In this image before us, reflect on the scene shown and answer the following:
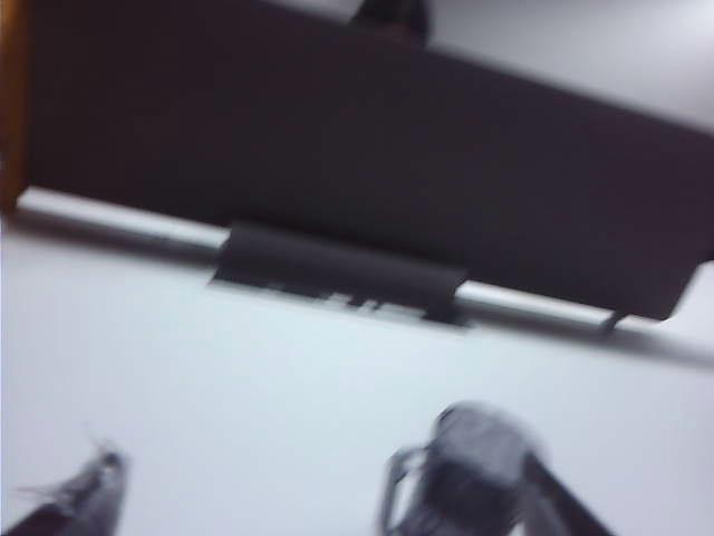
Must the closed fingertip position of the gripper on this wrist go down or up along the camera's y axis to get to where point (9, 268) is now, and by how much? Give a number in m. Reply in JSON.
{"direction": "up", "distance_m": 0.039}

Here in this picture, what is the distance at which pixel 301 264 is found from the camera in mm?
752

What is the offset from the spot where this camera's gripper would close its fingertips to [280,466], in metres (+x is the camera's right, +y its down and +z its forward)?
(-0.059, 0.118, 0.309)

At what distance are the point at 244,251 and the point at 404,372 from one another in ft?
1.006

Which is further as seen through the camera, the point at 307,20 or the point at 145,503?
the point at 307,20

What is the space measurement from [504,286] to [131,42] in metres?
0.648

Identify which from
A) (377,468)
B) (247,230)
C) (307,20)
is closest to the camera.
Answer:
(377,468)

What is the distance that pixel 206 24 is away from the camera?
25.65 inches

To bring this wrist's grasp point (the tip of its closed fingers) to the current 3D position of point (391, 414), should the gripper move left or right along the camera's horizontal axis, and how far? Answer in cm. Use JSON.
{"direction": "right", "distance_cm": 3.3}

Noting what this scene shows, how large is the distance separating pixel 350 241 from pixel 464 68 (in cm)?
29.5

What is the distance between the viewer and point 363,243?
78.9 centimetres

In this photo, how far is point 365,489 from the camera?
404 mm

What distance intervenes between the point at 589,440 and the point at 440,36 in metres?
1.173

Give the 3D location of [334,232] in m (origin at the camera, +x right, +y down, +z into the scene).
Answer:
(-0.050, -0.056, 0.778)

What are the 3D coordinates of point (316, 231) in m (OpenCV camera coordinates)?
(-0.077, -0.058, 0.776)

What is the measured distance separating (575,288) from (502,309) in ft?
0.430

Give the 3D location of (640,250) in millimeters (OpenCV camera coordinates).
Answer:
(450, -31, 835)

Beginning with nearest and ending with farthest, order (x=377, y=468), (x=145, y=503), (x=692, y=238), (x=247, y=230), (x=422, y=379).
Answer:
(x=145, y=503) < (x=377, y=468) < (x=422, y=379) < (x=247, y=230) < (x=692, y=238)

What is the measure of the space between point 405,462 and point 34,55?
2.247ft

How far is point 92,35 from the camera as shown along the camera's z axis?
2.121 feet

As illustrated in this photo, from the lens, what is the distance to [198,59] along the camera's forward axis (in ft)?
2.192

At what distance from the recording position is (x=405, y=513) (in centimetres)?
37.4

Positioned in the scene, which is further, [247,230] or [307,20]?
[247,230]

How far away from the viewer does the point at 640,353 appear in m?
0.819

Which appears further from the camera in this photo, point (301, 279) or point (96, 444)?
point (301, 279)

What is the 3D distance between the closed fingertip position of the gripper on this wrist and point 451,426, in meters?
0.294

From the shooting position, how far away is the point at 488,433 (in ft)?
1.244
